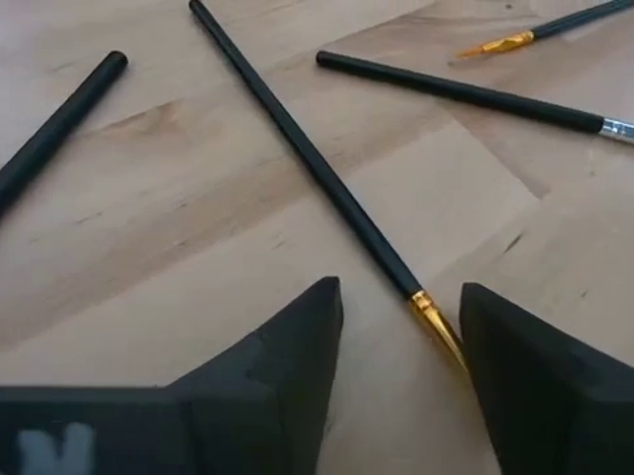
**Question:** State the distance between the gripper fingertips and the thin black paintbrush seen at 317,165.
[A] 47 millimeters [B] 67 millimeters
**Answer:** [A] 47 millimeters

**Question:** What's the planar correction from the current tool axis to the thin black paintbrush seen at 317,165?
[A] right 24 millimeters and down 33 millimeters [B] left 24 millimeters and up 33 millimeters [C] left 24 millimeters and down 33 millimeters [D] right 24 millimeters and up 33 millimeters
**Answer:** [B] left 24 millimeters and up 33 millimeters

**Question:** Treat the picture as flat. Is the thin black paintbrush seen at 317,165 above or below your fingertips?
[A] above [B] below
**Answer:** [A] above

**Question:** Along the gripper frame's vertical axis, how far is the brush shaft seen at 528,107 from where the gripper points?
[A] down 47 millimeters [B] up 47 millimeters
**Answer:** [B] up 47 millimeters

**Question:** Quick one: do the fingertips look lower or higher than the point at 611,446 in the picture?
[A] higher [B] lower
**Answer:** [A] higher

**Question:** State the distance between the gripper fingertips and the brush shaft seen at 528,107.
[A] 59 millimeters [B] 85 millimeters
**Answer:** [B] 85 millimeters

